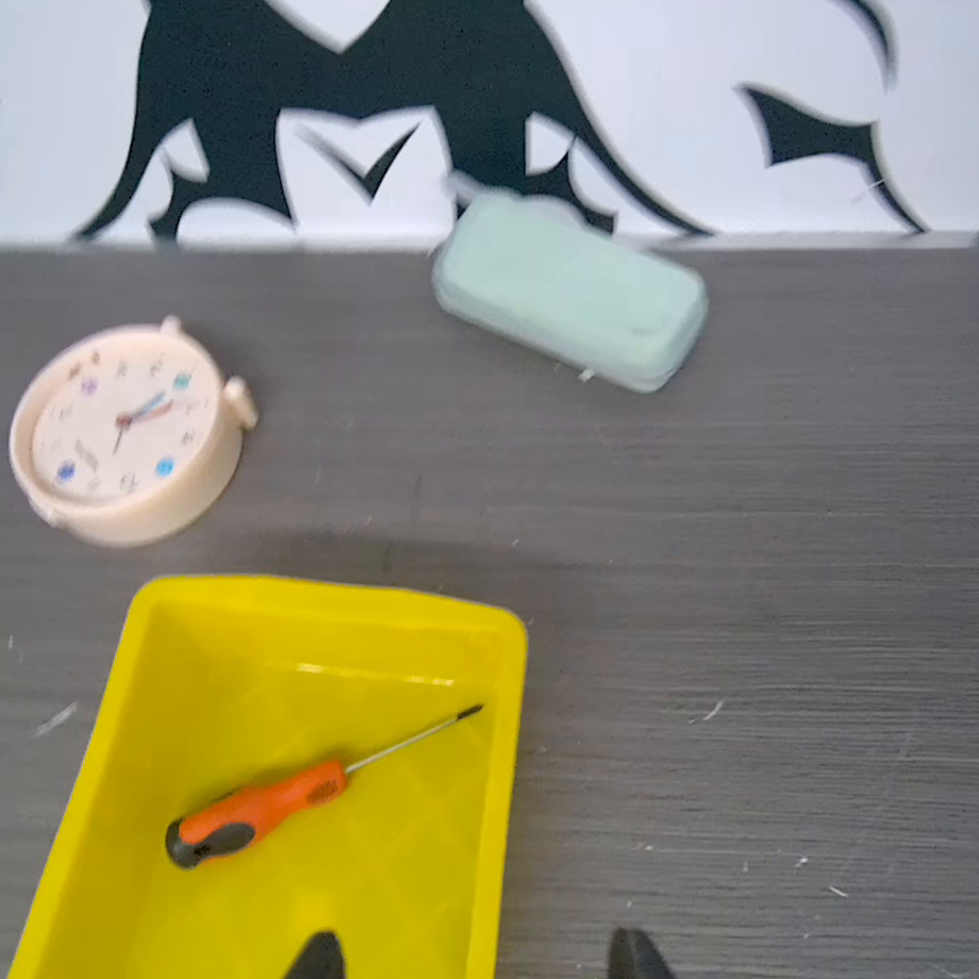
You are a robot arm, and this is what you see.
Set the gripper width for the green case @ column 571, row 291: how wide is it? Width-wise, the green case @ column 571, row 291 comes in at 8.4 cm.
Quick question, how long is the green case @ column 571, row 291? End to end, the green case @ column 571, row 291 spans about 17.3 cm.
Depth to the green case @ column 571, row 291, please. The camera is separated from the green case @ column 571, row 291 by 43.2 cm.
